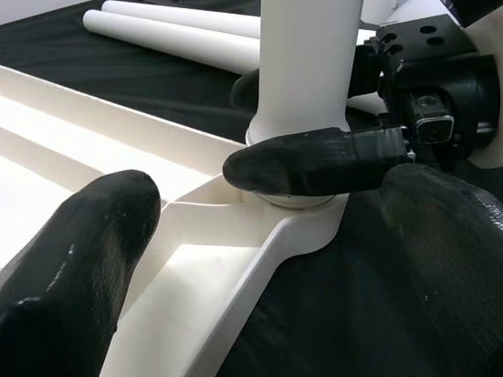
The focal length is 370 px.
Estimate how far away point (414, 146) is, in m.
0.135
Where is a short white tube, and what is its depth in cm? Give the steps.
Location: (227, 52)
Edge pixels: (168, 53), (174, 24)
Span in the image = sqrt((174 - 168)^2 + (53 - 24)^2) = 30 px
True span: about 2.8 cm
Depth = focal length * true span / span in the image = 370 * 2.8 / 30 = 34.5 cm
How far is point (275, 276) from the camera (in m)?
0.177
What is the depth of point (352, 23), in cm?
12.6
